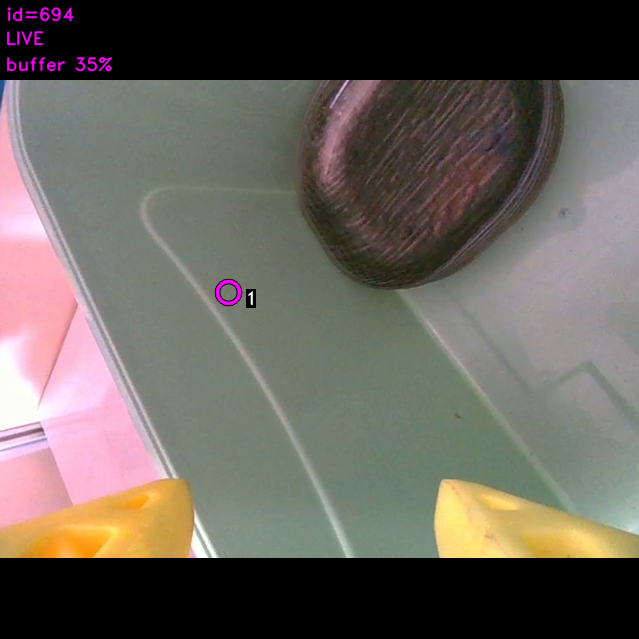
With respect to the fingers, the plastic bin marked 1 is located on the left.
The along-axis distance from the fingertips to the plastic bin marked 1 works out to 5in.
